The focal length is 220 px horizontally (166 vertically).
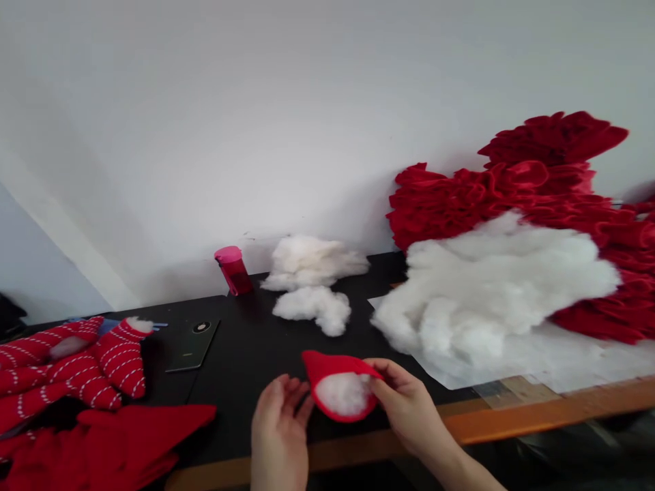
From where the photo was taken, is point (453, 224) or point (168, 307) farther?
point (168, 307)

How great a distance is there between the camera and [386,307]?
0.454 metres

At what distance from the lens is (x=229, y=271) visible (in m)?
0.611

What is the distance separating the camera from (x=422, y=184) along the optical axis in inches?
23.86

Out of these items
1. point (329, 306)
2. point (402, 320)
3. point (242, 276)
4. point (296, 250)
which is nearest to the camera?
point (402, 320)

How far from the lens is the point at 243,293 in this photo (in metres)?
0.646

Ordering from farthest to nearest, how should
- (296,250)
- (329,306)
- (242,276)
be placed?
(242,276), (296,250), (329,306)

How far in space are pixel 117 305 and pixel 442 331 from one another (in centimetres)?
91.6

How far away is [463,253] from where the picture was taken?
46.0cm

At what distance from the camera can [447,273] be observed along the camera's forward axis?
446mm

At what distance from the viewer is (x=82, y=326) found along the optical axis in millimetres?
435

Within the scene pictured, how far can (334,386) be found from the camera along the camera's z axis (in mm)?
251

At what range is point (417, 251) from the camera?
1.750 ft

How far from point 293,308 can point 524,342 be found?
0.414 m

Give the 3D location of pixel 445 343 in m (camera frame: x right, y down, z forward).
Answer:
(0.193, 0.218, 0.390)

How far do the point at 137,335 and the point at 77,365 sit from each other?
102mm

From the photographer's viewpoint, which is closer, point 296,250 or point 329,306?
point 329,306

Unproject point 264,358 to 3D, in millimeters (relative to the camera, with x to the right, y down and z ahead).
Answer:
(-179, 425, 581)

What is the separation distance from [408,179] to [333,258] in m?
0.368

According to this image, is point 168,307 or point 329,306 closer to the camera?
point 329,306

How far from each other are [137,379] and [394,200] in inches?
33.14

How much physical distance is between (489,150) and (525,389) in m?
0.671

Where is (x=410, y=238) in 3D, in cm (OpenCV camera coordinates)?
(23.3, -2.6, 66.9)
